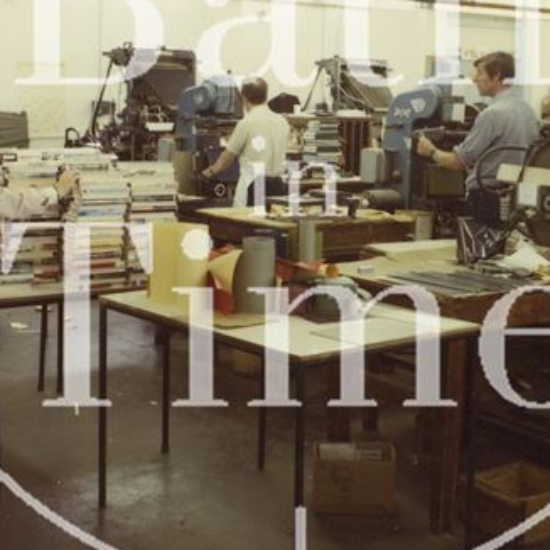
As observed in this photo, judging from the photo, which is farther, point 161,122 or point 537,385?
point 161,122

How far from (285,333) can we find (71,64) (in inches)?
391

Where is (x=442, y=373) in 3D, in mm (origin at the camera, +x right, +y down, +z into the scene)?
(615, 359, 3864)

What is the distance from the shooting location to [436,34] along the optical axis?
51.3ft

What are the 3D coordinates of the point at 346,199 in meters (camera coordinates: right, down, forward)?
(0.42, -0.45, 6.18)

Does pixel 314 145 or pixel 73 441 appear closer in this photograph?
pixel 73 441

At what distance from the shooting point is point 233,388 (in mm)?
5422

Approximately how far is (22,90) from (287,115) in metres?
4.71

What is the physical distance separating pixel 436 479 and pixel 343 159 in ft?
18.0

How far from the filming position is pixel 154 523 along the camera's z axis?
150 inches

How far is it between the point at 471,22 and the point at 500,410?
12461mm

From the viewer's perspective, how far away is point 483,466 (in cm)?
434

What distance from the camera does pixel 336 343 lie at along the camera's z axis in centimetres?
325

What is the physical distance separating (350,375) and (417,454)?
449 mm

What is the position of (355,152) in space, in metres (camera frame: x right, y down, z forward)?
(0.70, -1.08, 9.16)

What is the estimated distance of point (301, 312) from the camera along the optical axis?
3.57 meters

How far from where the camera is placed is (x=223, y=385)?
548 centimetres

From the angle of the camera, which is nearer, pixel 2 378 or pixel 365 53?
pixel 2 378

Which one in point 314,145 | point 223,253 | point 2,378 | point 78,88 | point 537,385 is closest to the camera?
point 223,253

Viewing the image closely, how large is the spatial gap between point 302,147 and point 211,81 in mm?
919

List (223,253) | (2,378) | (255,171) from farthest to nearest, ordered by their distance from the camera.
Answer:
1. (255,171)
2. (2,378)
3. (223,253)

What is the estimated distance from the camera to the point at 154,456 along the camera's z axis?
14.6 ft

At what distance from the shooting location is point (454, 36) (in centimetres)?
1569
